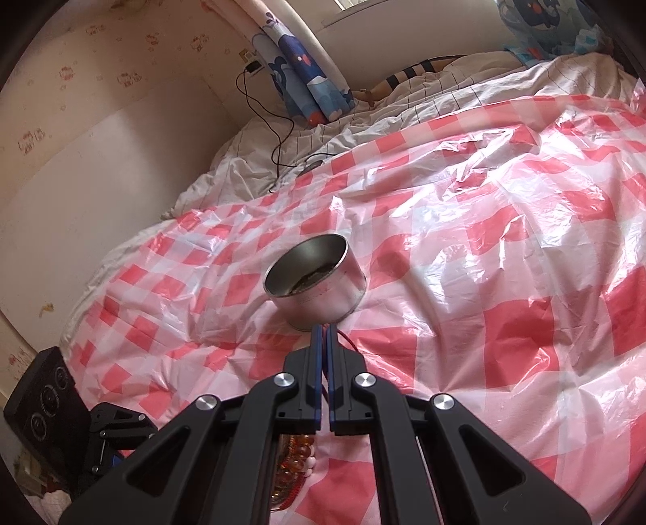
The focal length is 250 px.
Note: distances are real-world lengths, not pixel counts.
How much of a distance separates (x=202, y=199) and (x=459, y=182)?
669 millimetres

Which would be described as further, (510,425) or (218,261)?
(218,261)

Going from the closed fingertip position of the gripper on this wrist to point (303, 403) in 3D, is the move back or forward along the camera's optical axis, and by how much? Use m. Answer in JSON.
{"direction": "back", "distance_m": 0.058}

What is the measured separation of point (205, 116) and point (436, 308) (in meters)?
1.234

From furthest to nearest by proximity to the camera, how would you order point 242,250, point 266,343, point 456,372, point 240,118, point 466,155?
point 240,118 > point 242,250 > point 466,155 > point 266,343 > point 456,372

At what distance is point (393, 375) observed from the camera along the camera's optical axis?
16.1 cm

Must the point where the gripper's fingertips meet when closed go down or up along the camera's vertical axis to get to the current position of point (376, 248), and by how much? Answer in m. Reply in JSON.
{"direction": "up", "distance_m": 0.062}

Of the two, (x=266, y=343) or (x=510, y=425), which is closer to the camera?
(x=510, y=425)

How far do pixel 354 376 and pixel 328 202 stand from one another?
33.2 centimetres

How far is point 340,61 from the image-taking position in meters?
0.702

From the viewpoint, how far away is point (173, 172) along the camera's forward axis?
2.584ft

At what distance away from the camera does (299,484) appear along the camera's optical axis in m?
0.129

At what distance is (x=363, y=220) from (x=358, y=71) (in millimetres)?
804

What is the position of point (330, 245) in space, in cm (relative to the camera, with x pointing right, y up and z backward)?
(0.7, 2.8, -27.5)

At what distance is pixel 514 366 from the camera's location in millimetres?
109

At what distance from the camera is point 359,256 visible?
285mm

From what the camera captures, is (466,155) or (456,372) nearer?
(456,372)

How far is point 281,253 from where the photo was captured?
358 mm

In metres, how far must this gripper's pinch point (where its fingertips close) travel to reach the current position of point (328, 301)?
0.093

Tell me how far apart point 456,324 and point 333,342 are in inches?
3.89

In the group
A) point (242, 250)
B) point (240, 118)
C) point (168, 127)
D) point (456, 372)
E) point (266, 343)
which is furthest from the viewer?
point (240, 118)

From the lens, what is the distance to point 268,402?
6.7 centimetres

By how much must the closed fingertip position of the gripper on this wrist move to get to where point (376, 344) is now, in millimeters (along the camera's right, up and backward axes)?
(39, -19, -53)

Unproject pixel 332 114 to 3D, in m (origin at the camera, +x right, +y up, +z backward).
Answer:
(0.027, 0.530, -0.725)

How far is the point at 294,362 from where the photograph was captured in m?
0.093

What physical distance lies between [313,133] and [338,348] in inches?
30.82

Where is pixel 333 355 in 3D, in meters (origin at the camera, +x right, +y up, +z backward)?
(0.004, -0.034, -0.096)
